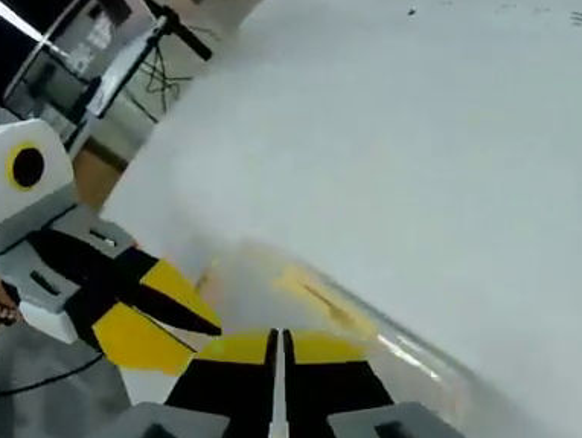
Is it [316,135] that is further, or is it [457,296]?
[316,135]

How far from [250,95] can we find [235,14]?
3684mm

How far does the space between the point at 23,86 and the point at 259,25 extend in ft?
16.81

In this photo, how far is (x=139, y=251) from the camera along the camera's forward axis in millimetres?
165

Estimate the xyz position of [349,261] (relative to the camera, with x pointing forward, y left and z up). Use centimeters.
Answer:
(24.2, -4.5, -3.3)

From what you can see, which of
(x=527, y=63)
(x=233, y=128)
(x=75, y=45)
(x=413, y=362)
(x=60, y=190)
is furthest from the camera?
(x=75, y=45)

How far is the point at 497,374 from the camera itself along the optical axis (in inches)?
5.66

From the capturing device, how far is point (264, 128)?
1.290ft

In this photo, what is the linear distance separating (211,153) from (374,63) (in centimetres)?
25.5

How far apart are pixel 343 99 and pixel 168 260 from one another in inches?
11.23

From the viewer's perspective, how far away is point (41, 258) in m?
0.14

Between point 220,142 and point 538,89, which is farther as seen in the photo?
point 220,142

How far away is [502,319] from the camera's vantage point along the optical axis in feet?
0.52

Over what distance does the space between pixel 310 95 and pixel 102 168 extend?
1.82 m

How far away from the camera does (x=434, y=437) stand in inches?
1.99

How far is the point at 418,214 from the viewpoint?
0.22 metres

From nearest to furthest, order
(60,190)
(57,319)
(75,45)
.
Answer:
(57,319) < (60,190) < (75,45)

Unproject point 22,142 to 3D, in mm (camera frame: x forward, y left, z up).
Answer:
(126, 145, 37)

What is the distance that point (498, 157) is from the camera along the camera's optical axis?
0.20 metres

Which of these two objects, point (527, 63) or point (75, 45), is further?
point (75, 45)

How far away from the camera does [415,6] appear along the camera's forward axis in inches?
12.91

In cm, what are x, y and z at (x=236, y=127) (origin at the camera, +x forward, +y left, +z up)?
(43.6, 7.5, 12.8)

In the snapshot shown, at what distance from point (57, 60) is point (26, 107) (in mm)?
903
